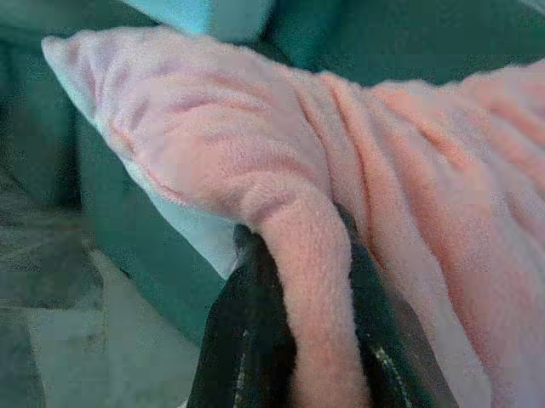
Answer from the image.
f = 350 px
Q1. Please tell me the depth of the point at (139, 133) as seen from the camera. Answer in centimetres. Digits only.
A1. 10.1

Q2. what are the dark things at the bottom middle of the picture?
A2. the gripper's fingers

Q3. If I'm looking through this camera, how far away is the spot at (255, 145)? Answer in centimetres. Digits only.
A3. 7.8

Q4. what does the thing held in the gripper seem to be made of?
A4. it looks like a soft, fuzzy fabric, something like fleece or terry cloth.

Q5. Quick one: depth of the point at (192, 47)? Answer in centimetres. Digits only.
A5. 11.8

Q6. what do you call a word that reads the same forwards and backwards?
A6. a word like that is called a palindrome.

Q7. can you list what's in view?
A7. pink and light blue cloth, dark gripper fingers, green furniture, grey floor

